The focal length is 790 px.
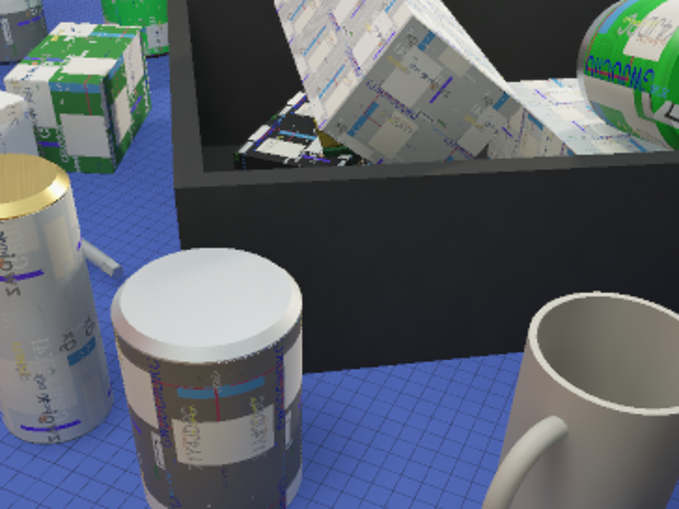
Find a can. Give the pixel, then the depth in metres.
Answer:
(213,386), 0.290 metres

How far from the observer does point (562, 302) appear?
12.75 inches

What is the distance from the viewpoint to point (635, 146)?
517 millimetres

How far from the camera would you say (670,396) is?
0.33m

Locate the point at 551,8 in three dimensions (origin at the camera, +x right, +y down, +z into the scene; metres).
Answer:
(0.173, -0.199, 0.650)

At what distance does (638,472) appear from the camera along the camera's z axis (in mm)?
285

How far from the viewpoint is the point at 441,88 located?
39.8 cm

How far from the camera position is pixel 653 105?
1.425 ft

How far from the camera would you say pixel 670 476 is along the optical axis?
29.4 cm

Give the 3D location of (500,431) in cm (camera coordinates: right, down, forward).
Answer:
(8.5, 9.3, 40.2)

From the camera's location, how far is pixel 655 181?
407mm
